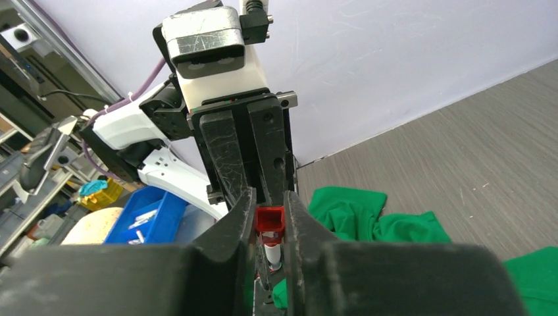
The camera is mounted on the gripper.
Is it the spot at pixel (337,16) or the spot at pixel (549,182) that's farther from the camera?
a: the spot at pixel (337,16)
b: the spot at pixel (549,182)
a
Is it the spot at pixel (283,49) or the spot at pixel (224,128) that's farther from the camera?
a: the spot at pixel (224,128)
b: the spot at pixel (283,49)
b
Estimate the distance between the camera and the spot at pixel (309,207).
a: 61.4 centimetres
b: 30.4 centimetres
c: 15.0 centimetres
a
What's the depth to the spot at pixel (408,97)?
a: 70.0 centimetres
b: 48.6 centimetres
a
